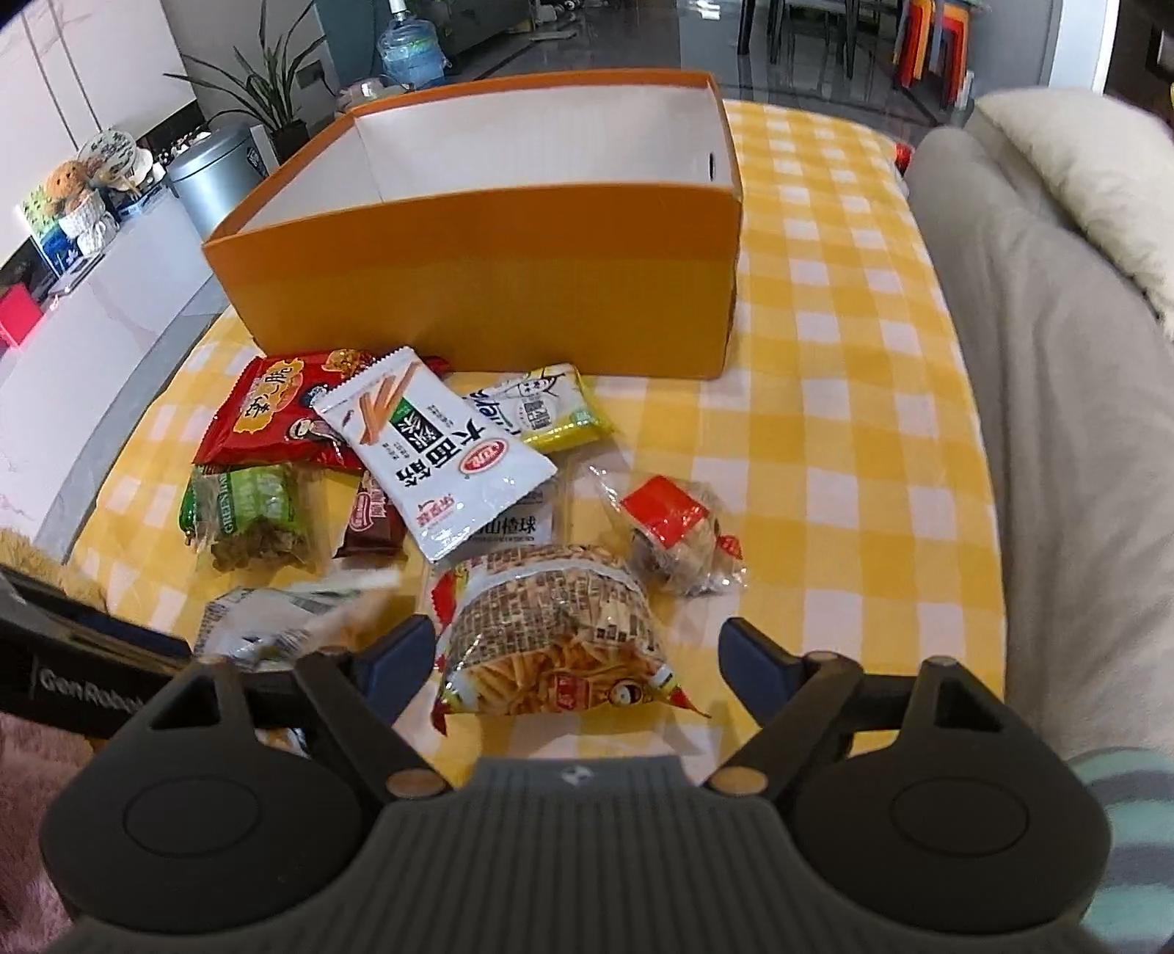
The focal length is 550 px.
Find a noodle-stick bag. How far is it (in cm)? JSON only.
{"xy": [558, 639], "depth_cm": 16.2}
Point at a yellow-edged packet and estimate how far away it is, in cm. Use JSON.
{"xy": [544, 415], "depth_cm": 25.2}
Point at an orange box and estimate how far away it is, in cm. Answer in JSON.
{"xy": [514, 287], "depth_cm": 25.2}
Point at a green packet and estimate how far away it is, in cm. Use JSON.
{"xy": [246, 514], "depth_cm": 22.5}
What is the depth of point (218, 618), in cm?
18.5
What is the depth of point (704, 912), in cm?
3.7
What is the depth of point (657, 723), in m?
0.20
